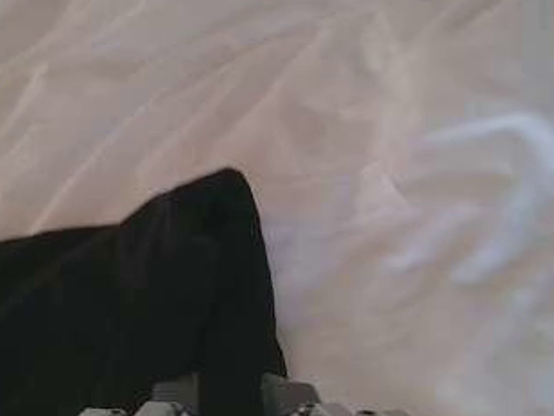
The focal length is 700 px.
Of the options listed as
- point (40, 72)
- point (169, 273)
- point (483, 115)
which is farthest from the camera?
point (40, 72)

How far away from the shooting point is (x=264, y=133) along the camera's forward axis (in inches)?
19.57

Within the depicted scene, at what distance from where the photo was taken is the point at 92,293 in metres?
0.385

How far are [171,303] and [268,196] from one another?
11.4 cm

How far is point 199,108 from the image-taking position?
1.753 feet

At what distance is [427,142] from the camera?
0.448m

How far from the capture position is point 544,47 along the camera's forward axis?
487 mm

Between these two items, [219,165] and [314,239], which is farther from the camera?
[219,165]

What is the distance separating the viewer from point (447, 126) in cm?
45.3

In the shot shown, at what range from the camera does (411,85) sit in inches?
19.53

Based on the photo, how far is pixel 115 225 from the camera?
43.7 cm

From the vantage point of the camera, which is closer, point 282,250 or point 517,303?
point 517,303

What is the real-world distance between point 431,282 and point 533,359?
64 millimetres

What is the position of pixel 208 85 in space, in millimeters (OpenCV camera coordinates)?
(-55, -97, 558)

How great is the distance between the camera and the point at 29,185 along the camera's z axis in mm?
491

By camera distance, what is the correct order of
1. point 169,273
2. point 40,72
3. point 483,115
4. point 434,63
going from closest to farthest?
point 169,273 → point 483,115 → point 434,63 → point 40,72

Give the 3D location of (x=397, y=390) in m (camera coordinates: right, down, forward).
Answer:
(0.054, 0.084, 0.326)

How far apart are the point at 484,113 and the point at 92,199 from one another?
0.259 meters

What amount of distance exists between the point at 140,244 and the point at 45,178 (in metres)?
0.132

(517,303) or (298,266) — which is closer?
(517,303)

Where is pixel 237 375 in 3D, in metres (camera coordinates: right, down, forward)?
(-0.019, 0.079, 0.330)

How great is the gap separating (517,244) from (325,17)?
0.315 m

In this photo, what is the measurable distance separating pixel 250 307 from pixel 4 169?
0.254m
